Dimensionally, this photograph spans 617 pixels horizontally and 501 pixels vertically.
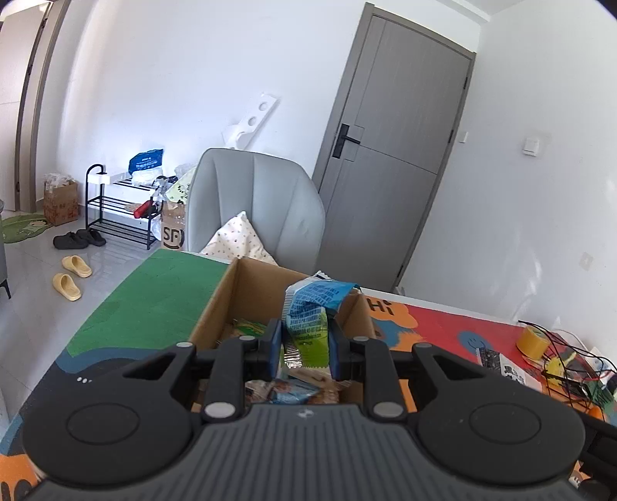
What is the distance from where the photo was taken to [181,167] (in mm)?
1639

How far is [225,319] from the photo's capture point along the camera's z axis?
13.46 inches

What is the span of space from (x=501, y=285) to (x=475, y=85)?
140.1cm

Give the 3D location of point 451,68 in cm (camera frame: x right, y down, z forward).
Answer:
(104.5, -134.2, 150.5)

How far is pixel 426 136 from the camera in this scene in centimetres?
172.7

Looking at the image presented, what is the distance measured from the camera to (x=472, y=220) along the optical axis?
1394mm

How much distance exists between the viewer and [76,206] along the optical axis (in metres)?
1.810

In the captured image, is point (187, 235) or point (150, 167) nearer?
point (187, 235)

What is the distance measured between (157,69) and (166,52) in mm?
141

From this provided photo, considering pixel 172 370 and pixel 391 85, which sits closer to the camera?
pixel 172 370

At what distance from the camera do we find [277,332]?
0.408 ft

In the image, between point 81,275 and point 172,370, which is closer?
point 172,370

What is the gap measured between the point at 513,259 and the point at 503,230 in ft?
0.559

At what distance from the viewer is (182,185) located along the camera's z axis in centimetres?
151.6

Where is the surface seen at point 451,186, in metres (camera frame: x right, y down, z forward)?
(0.976, -0.474, 1.688)

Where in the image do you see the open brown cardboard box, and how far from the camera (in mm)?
(216,305), 254 mm

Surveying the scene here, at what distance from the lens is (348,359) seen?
0.100 metres

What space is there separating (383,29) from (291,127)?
965 mm
